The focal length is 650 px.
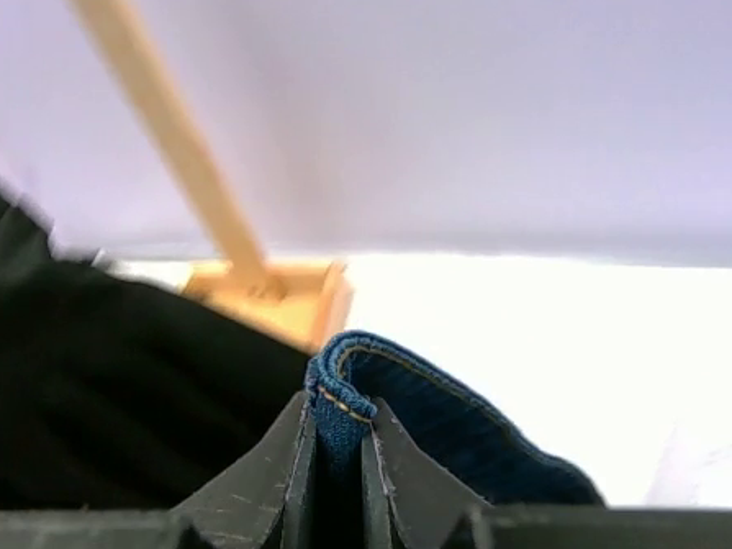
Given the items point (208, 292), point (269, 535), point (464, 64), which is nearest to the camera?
point (269, 535)

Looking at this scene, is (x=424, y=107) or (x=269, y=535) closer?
(x=269, y=535)

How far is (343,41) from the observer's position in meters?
0.672

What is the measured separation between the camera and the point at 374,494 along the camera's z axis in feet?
0.286

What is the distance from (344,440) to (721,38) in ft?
2.013

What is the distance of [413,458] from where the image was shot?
0.329 feet

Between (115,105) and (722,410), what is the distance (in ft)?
2.562

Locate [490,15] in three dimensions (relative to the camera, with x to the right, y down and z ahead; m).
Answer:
(0.115, -0.240, 0.620)

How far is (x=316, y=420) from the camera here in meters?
0.124

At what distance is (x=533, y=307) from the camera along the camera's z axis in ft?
2.535

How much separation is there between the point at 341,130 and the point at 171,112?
199 millimetres

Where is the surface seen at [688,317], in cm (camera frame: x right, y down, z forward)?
(35.2, 4.7, 71.4)

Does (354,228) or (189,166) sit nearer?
(189,166)

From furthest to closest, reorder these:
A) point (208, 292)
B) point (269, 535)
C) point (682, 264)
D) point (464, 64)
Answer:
point (208, 292) > point (682, 264) > point (464, 64) > point (269, 535)

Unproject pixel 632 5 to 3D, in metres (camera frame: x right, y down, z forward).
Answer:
(0.233, -0.234, 0.585)

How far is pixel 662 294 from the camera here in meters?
0.741

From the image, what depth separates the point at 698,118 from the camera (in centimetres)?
64.9

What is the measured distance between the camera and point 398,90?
701mm

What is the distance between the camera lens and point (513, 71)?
0.657 meters

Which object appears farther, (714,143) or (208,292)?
(208,292)

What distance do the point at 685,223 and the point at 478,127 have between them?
10.35 inches

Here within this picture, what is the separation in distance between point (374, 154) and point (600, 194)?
0.858 ft

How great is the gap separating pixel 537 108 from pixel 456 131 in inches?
3.55
